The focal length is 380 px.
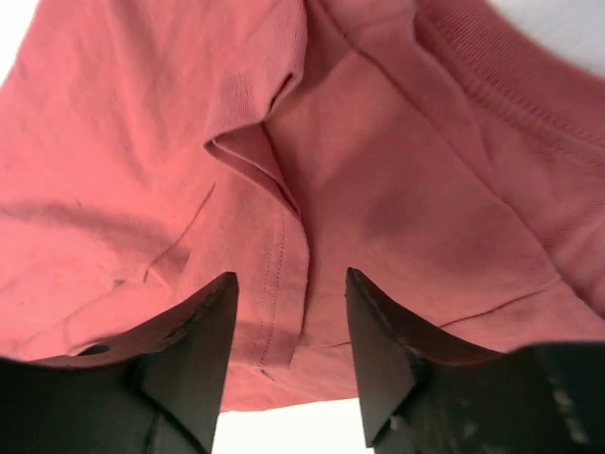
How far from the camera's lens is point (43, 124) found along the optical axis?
20.7 centimetres

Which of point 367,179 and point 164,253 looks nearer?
point 367,179

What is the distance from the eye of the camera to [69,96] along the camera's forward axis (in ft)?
0.635

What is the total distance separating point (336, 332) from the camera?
0.204m

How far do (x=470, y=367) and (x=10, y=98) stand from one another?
10.31 inches

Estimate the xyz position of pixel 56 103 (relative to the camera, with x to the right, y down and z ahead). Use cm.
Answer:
(-13.3, -6.8, 19.8)

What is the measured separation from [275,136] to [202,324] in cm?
9.5

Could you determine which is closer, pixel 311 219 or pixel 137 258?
pixel 311 219

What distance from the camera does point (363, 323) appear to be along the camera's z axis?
0.100m

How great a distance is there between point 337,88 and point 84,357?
0.404ft

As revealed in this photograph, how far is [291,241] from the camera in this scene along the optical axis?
0.183 meters

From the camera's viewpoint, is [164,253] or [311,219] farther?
[164,253]

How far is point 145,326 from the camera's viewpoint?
9.1cm

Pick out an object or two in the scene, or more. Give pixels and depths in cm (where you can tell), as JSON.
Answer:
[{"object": "collar band", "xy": [500, 84]}, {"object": "folded sleeve", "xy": [275, 190], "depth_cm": 16.0}]

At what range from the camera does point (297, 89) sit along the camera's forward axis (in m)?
0.150

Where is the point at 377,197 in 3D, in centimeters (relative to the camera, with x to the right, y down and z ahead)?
(3.1, -1.4, 16.1)

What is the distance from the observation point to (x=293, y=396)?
0.813 ft

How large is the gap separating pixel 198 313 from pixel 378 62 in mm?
107
